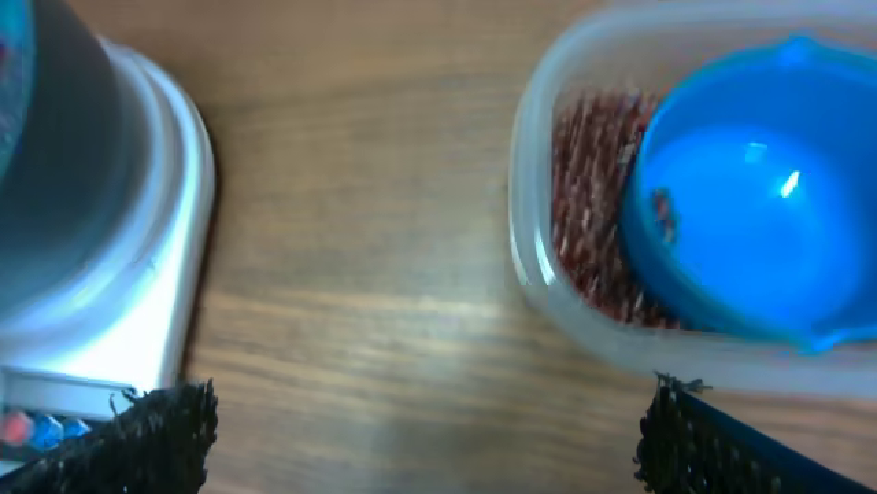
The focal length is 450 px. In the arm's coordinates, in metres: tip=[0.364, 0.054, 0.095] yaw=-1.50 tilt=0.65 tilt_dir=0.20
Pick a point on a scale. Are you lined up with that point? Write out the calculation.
Scale: pixel (152, 276)
Spot straight below the gripper: (457, 374)
Offset right in the image: about -0.133 m
Offset up in the image: about 0.041 m
Image right, in the arm's axes = (cos(yaw), sin(yaw)) = (cos(-1.50), sin(-1.50)) = (0.071, -0.997)
Image up, in the arm's axes = (-sin(yaw), cos(yaw)) = (0.997, 0.071)
Move = offset right * image right + offset up * image up = -0.133 * (0.071, -0.997) + 0.041 * (0.997, 0.071) = (0.031, 0.136) m
New position = tip + move = (0.364, 0.054) + (0.031, 0.136) = (0.395, 0.190) m
Distance to move = sqrt(0.031^2 + 0.136^2) = 0.139 m
Lined up (within 0.02 m)? 0.139 >= 0.02, so no
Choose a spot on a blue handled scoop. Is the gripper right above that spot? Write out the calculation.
Blue handled scoop: pixel (754, 221)
Spot straight below the gripper: (457, 374)
Offset right in the image: about 0.111 m
Offset up in the image: about 0.057 m
Image right, in the arm's axes = (cos(yaw), sin(yaw)) = (cos(-1.50), sin(-1.50)) = (0.071, -0.997)
Image up, in the arm's axes = (-sin(yaw), cos(yaw)) = (0.997, 0.071)
Move = offset right * image right + offset up * image up = 0.111 * (0.071, -0.997) + 0.057 * (0.997, 0.071) = (0.065, -0.107) m
New position = tip + move = (0.364, 0.054) + (0.065, -0.107) = (0.429, -0.053) m
Distance to move = sqrt(0.065^2 + (-0.107)^2) = 0.125 m
Lined up (within 0.02 m)? 0.125 >= 0.02, so no
